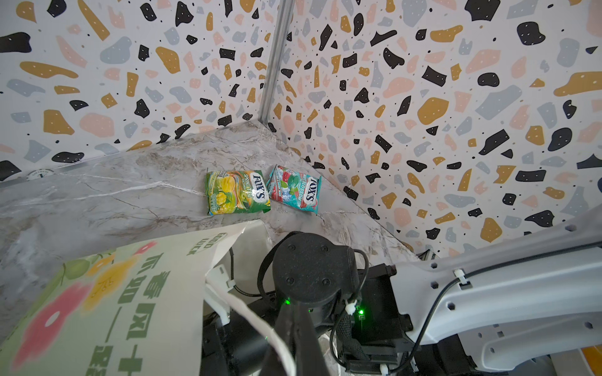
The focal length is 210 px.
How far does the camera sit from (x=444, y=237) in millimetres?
633

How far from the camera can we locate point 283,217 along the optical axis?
54.1cm

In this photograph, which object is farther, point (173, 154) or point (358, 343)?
point (173, 154)

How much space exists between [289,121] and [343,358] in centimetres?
72.2

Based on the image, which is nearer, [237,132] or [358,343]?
[358,343]

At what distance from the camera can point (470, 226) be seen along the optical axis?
58.3cm

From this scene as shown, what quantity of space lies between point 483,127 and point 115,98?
83.0 centimetres

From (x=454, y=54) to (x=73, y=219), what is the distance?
82.9cm

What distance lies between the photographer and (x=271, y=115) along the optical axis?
2.730 ft

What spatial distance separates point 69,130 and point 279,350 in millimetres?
609

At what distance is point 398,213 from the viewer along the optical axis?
0.682 meters

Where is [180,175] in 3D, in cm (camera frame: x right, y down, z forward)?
(-28.7, -4.8, 51.6)

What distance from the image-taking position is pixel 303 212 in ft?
1.881

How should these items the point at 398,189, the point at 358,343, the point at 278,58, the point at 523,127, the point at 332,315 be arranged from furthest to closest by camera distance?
the point at 278,58 → the point at 398,189 → the point at 523,127 → the point at 358,343 → the point at 332,315

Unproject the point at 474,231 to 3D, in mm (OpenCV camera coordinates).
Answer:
(493, 90, 583)

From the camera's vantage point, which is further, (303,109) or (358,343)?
(303,109)

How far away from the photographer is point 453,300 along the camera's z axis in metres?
0.175

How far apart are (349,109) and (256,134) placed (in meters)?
0.320

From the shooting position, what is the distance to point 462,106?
0.495m

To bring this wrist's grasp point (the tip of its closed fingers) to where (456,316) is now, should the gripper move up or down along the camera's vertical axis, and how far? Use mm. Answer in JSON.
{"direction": "down", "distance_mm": 41}

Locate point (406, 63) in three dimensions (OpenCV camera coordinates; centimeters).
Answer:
(27.1, -31.0, 52.2)

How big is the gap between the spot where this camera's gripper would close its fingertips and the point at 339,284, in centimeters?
7.2

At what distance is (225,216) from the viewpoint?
1.594ft

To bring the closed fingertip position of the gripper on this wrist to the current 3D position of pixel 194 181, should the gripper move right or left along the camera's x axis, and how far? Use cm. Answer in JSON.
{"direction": "left", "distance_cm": 25.5}

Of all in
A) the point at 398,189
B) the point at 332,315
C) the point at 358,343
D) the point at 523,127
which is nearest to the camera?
the point at 332,315

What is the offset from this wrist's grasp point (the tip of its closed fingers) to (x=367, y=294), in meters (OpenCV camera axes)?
(0.071, 0.044, 0.120)

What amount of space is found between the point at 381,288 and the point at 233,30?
66.0 cm
